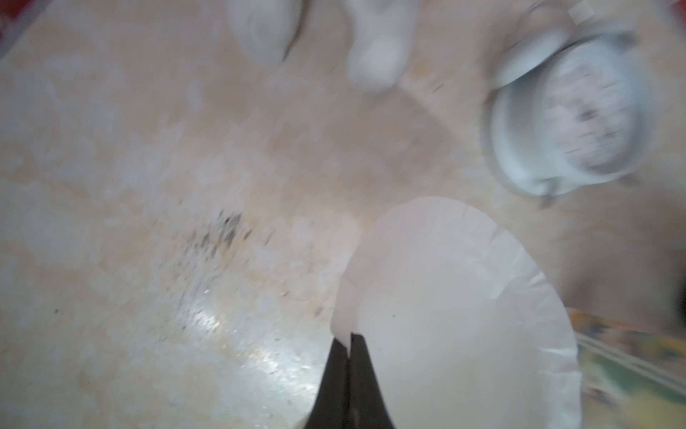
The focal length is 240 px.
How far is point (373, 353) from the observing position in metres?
0.11

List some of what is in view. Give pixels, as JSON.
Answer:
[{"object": "sheet", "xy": [445, 297]}]

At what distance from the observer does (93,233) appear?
17.8 centimetres

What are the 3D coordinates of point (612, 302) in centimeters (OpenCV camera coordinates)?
(27.9, 8.9, 25.2)

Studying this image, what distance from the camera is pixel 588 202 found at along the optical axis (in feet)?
0.81

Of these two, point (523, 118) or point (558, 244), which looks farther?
point (558, 244)

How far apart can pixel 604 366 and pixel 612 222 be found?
14.9cm

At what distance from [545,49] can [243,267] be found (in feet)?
0.90

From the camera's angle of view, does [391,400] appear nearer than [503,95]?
Yes

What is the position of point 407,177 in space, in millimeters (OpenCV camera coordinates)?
(54, -29, 215)

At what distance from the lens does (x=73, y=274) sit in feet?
0.58

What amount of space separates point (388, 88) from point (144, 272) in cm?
23.6

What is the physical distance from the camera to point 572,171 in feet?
0.61

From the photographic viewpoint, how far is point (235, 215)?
193 mm

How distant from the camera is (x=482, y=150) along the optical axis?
0.23m

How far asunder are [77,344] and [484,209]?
34.3cm

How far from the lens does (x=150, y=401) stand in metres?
0.18
